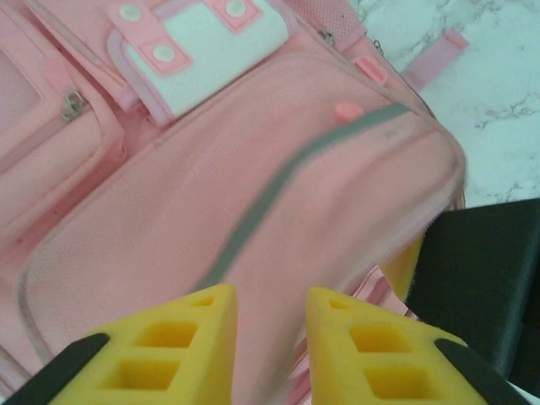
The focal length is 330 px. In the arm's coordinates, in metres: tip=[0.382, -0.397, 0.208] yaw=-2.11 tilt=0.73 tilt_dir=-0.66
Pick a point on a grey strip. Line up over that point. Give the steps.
Grey strip: at (213, 274)
Where the gripper would land: (256, 290)
Gap right in the image: about -0.023 m
Gap up in the image: about 0.007 m
Image right, in the arm's axes = (cos(yaw), sin(yaw)) = (cos(-2.11), sin(-2.11)) = (-0.513, -0.858)
Image up, in the arm's axes = (-sin(yaw), cos(yaw)) = (0.858, -0.513)
Move = gap right * image right + gap up * image up = -0.023 * (-0.513, -0.858) + 0.007 * (0.858, -0.513) = (0.018, 0.016) m
Goal = tip + move = (0.382, -0.397) + (0.018, 0.016) = (0.400, -0.381) m
Length of the move = sqrt(0.018^2 + 0.016^2) = 0.024 m
Lined up already (within 0.02 m)? 0.024 >= 0.02, so no
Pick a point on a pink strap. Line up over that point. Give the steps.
Pink strap: at (447, 48)
Where the gripper would land: (256, 290)
Gap right in the image: about 0.201 m
Gap up in the image: about 0.239 m
Image right, in the arm's axes = (cos(yaw), sin(yaw)) = (cos(-2.11), sin(-2.11)) = (-0.513, -0.858)
Image up, in the arm's axes = (-sin(yaw), cos(yaw)) = (0.858, -0.513)
Move = gap right * image right + gap up * image up = 0.201 * (-0.513, -0.858) + 0.239 * (0.858, -0.513) = (0.102, -0.295) m
Goal = tip + move = (0.382, -0.397) + (0.102, -0.295) = (0.484, -0.692) m
Length of the move = sqrt(0.102^2 + (-0.295)^2) = 0.312 m
Lined up already (within 0.02 m)? 0.312 >= 0.02, so no
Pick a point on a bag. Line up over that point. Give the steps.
Bag: at (239, 131)
Where the gripper would land: (256, 290)
Gap right in the image: about -0.012 m
Gap up in the image: about 0.090 m
Image right, in the arm's axes = (cos(yaw), sin(yaw)) = (cos(-2.11), sin(-2.11)) = (-0.513, -0.858)
Image up, in the arm's axes = (-sin(yaw), cos(yaw)) = (0.858, -0.513)
Move = gap right * image right + gap up * image up = -0.012 * (-0.513, -0.858) + 0.090 * (0.858, -0.513) = (0.083, -0.036) m
Goal = tip + move = (0.382, -0.397) + (0.083, -0.036) = (0.465, -0.433) m
Length of the move = sqrt(0.083^2 + (-0.036)^2) = 0.090 m
Lined up already (within 0.02 m)? 0.090 >= 0.02, so no
